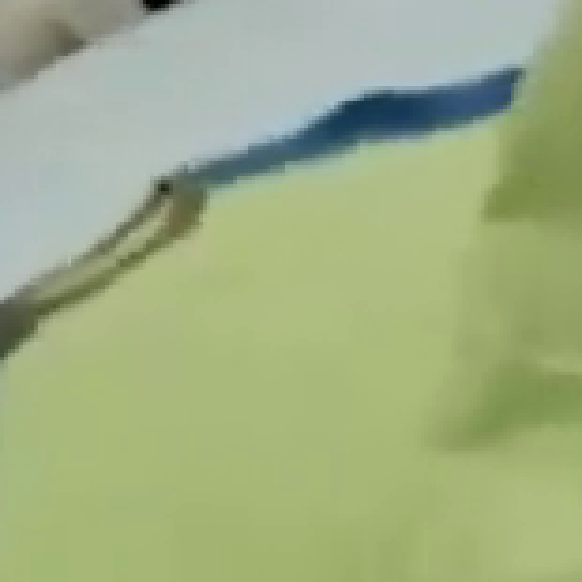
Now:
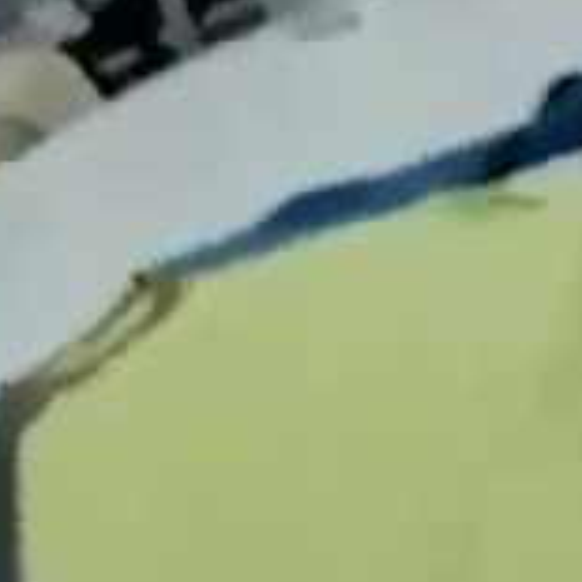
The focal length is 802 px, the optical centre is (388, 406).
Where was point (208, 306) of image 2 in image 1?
[222, 224]
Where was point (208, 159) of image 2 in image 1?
[254, 68]
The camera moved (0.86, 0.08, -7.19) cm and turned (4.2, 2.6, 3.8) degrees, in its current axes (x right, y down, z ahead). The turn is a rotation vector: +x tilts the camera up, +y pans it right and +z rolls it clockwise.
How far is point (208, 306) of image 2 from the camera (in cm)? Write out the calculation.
Match in image 1: (222, 224)
Lens distortion: too large to triangulate
Depth ≈ 44.6 cm
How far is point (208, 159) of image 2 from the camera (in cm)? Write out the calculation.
Match in image 1: (254, 68)
Lens distortion: too large to triangulate
Depth ≈ 72.7 cm
